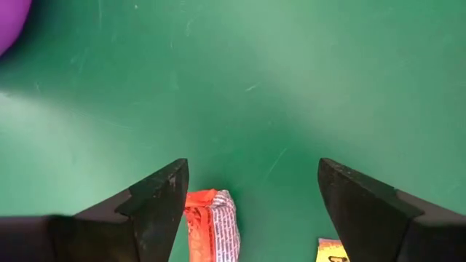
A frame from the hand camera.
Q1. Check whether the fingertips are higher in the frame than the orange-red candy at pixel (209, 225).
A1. Yes

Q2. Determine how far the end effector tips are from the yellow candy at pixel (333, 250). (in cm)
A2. About 7.8cm

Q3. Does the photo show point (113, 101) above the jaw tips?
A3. Yes

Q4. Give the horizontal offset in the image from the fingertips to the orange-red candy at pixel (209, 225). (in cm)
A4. Left by 2.3cm

